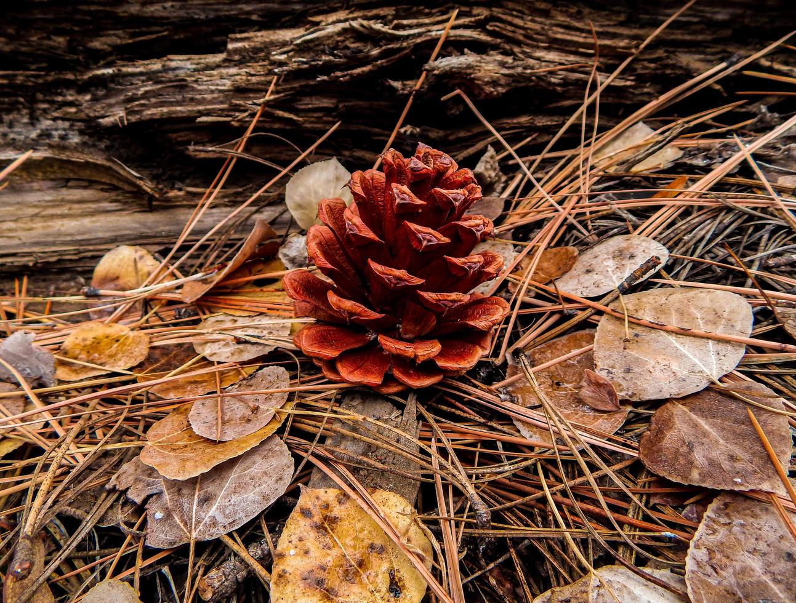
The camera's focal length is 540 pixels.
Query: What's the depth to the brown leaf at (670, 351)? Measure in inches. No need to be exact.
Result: 6 inches
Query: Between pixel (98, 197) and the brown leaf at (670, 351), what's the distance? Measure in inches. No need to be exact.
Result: 9 inches
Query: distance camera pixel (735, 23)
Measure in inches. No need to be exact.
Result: 8 inches
